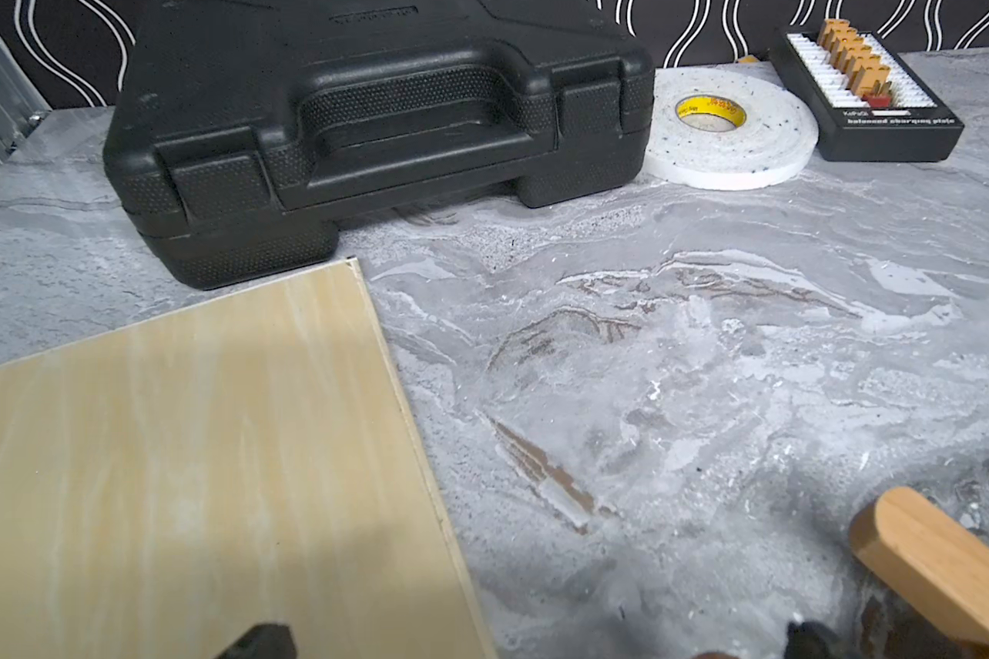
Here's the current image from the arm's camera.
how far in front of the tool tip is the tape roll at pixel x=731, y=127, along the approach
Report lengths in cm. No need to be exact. 28 centimeters in the pointing direction.
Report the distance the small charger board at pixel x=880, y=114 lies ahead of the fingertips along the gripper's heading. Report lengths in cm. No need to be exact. Looks like 26 centimeters.
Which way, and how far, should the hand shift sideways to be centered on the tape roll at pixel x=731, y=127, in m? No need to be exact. 0.12 meters to the right.
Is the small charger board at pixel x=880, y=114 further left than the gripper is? nope
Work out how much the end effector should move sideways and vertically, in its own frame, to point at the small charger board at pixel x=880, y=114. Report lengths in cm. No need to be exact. You'd move 19 centimeters to the right and 7 centimeters up.
